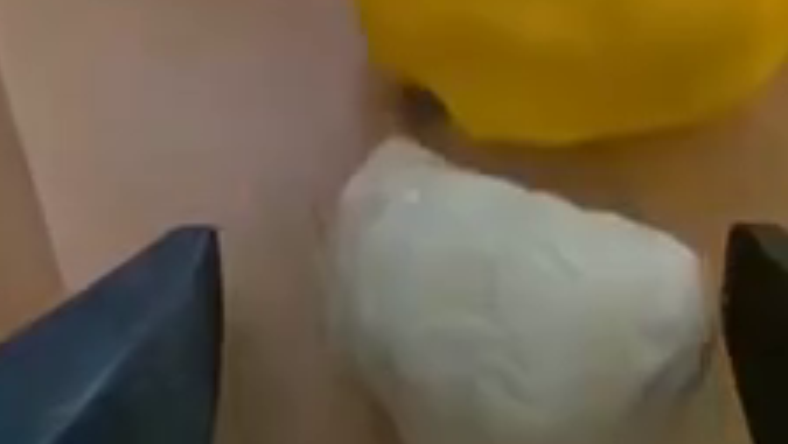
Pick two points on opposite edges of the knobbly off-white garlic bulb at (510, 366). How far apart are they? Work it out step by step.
Actual span ≈ 2.9 cm
Edge pixels: (370, 389), (708, 334)
Span in pixels = sqrt((708 - 370)^2 + (389 - 334)^2) = 342 px
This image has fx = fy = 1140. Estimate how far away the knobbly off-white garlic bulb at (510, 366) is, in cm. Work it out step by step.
Depth = focal length * actual span / span in pixels = 1140 * 2.9 / 342 = 9.7 cm
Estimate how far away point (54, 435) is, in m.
0.065
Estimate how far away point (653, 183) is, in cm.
12.5
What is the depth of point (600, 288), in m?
0.093
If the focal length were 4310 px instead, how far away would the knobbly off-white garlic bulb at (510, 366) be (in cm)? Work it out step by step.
Depth = focal length * actual span / span in pixels = 4310 * 2.9 / 342 = 36.5 cm
